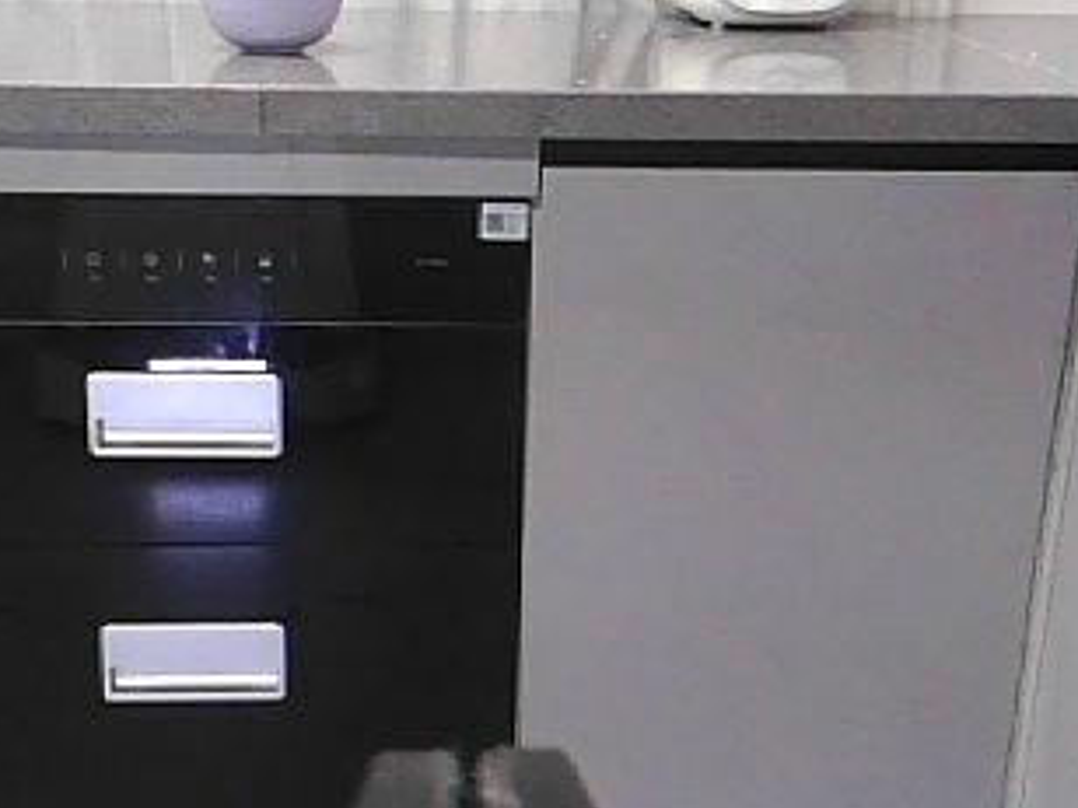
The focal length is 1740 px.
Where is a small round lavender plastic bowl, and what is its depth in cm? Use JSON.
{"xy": [271, 12], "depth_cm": 148.8}
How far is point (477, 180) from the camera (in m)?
1.35
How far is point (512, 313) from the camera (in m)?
1.42
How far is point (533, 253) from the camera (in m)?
1.37
